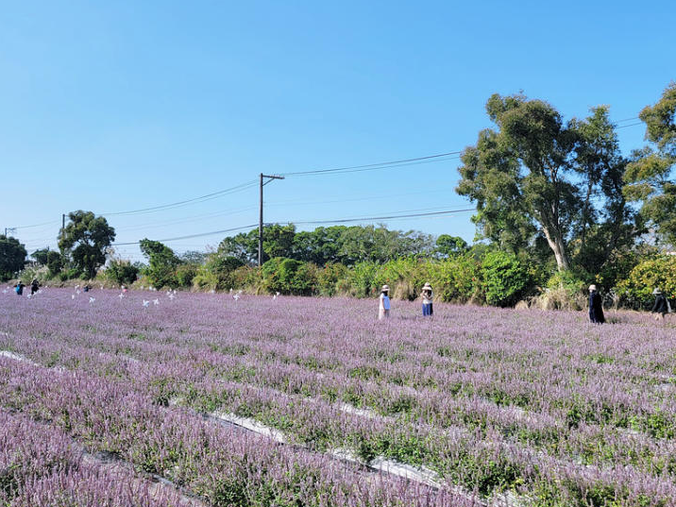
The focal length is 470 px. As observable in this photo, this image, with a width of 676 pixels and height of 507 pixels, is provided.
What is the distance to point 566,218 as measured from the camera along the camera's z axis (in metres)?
20.4

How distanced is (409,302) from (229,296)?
1057 centimetres

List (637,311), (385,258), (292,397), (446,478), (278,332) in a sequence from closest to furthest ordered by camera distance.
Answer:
(446,478) → (292,397) → (278,332) → (637,311) → (385,258)

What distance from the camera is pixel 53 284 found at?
45739mm

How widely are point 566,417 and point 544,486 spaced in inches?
63.5

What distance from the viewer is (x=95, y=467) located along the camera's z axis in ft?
9.14

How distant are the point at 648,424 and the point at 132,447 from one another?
407cm

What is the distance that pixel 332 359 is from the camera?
6805 millimetres

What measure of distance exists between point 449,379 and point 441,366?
0.97m

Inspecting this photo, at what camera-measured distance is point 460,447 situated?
3138 mm

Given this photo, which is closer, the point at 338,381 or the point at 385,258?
the point at 338,381

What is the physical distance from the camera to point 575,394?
4597mm

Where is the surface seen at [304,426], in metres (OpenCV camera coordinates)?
(-0.26, 1.37, 3.70)

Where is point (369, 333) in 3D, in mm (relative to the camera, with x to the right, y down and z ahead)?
(670, 1689, 9812)

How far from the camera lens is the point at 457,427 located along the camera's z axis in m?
3.66

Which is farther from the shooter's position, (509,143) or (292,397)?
(509,143)

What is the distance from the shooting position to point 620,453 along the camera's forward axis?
314cm

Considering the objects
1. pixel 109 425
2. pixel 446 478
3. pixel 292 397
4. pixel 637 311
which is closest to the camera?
pixel 446 478

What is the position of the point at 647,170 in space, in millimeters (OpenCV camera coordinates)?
(10988, -2939, 16469)

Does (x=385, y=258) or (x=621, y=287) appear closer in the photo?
(x=621, y=287)

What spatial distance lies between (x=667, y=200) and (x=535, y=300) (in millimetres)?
5562

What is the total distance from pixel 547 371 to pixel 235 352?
181 inches

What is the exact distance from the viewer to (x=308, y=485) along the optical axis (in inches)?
103
